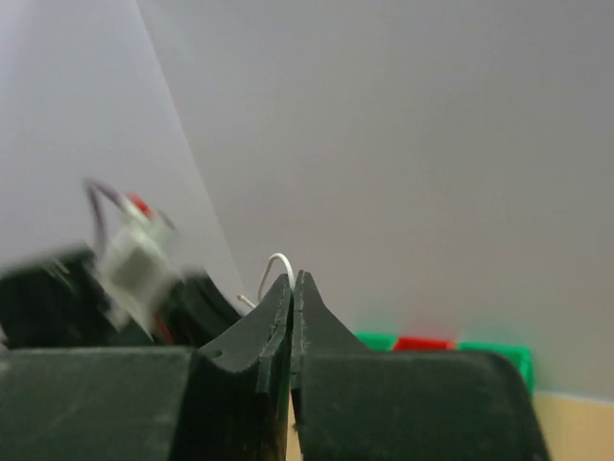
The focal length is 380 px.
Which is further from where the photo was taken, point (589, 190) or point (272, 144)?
point (272, 144)

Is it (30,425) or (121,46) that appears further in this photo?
(121,46)

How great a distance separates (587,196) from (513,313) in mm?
225

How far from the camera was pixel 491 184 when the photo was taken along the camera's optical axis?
58.4cm

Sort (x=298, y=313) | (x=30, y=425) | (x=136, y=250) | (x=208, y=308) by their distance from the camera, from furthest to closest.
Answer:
(x=208, y=308) > (x=136, y=250) > (x=298, y=313) > (x=30, y=425)

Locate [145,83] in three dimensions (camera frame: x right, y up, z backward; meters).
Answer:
(-0.358, 0.329, -0.824)

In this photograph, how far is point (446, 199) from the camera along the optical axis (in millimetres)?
634

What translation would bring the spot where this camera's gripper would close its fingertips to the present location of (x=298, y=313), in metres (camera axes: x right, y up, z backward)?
(0.003, -0.002, 0.048)

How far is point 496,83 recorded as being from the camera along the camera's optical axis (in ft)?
1.74

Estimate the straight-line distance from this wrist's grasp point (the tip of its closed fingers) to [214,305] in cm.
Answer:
14.9

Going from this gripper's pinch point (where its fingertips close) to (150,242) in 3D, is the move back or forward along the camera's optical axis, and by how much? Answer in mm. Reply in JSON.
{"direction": "forward", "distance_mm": 103}

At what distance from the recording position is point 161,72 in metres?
0.86

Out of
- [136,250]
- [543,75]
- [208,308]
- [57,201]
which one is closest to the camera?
[136,250]

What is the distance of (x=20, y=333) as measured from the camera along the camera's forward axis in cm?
27.8

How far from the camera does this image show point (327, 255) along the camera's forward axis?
836 millimetres

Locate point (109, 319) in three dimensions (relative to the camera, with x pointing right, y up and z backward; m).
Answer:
(-0.152, -0.066, -0.288)

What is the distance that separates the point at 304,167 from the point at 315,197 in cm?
6.5

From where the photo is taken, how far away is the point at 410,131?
62.8 centimetres

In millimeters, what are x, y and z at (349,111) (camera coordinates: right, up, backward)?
(73, 217, -677)

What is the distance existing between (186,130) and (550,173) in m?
0.77

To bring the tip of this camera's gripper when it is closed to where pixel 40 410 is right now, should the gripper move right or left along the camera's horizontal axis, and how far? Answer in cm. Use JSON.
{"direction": "left", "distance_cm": 1.7}

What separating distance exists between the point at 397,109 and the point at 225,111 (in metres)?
0.41

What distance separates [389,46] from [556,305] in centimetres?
48.6

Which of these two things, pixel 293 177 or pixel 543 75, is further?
pixel 293 177

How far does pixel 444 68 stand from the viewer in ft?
1.84

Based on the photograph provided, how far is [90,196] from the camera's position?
0.72 metres

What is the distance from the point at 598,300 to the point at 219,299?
56.5 cm
